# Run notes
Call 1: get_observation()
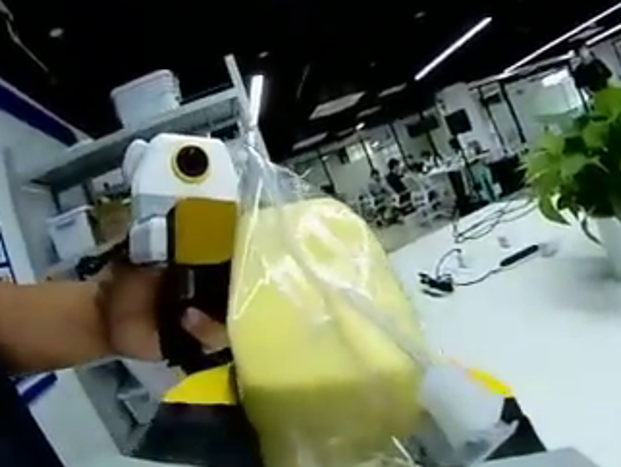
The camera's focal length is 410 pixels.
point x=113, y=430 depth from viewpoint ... 214 centimetres.
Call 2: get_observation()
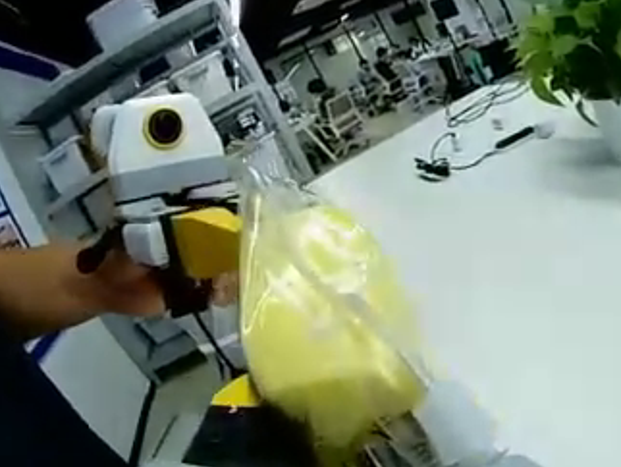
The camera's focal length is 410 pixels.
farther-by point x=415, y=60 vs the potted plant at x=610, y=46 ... 479 centimetres.
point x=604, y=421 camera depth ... 24 centimetres.
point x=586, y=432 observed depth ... 25 centimetres.
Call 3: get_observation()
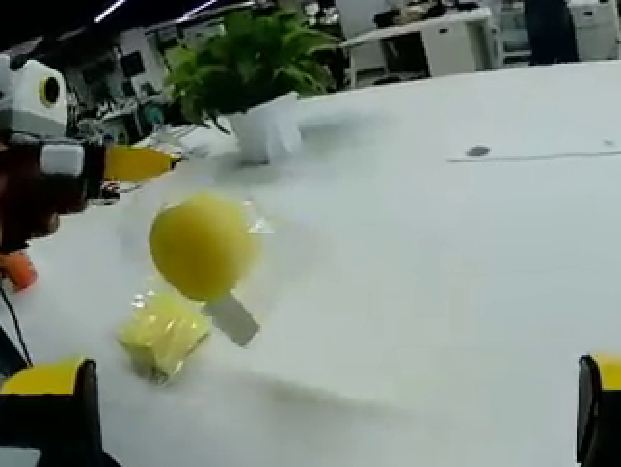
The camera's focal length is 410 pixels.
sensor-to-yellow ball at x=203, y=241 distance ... 26 centimetres.
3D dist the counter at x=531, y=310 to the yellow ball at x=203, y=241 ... 26 centimetres.
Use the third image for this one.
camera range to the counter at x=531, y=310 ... 30 centimetres.
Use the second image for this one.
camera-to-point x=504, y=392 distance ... 34 centimetres.
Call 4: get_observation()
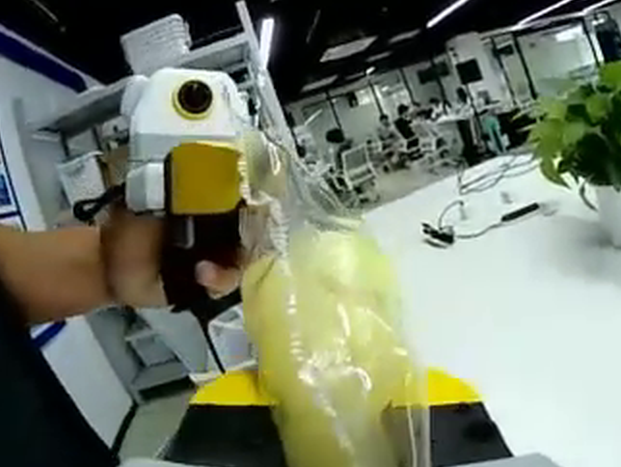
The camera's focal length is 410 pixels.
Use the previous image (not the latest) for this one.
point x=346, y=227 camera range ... 53 centimetres.
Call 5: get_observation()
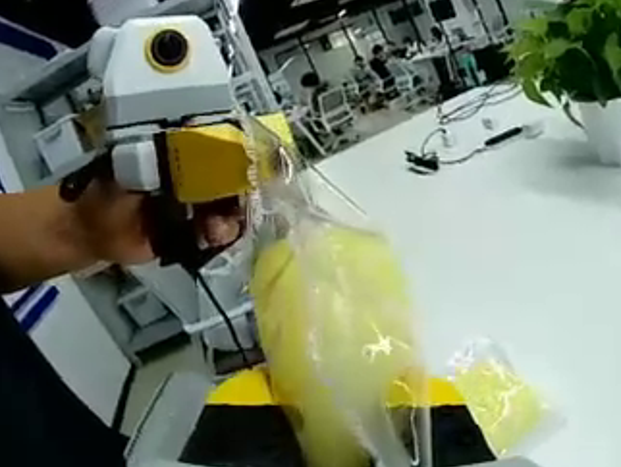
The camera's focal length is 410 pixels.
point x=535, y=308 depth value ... 41 centimetres.
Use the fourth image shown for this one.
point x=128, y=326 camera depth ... 262 centimetres.
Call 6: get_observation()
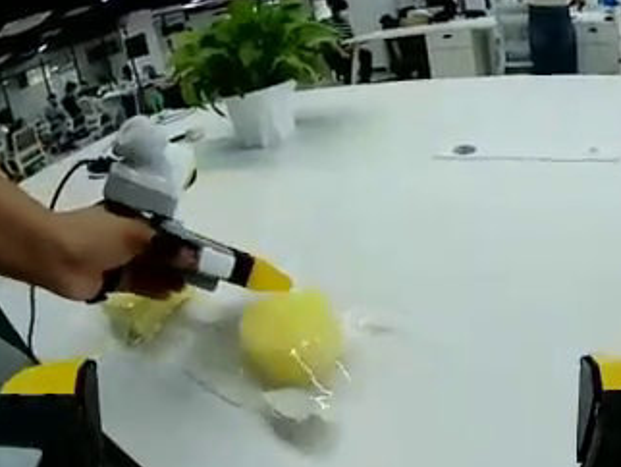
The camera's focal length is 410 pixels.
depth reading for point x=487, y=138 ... 64 centimetres.
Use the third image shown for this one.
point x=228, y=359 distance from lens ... 38 centimetres.
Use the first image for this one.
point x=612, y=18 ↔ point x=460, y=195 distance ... 349 centimetres.
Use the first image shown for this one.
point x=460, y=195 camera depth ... 521 centimetres.
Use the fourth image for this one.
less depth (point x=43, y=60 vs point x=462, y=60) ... Point x=43, y=60.
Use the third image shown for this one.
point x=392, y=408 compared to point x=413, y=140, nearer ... Point x=392, y=408.
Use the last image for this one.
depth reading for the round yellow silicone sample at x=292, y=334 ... 29 centimetres.
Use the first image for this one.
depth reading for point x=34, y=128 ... 253 centimetres.
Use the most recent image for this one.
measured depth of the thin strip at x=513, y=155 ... 55 centimetres.
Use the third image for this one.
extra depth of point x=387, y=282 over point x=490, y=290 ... 6 centimetres.
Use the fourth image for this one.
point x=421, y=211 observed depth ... 140 centimetres.
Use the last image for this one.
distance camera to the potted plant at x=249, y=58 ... 68 centimetres.
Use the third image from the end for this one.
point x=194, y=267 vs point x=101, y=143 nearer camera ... Point x=194, y=267.
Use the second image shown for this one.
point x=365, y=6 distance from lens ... 521 centimetres.
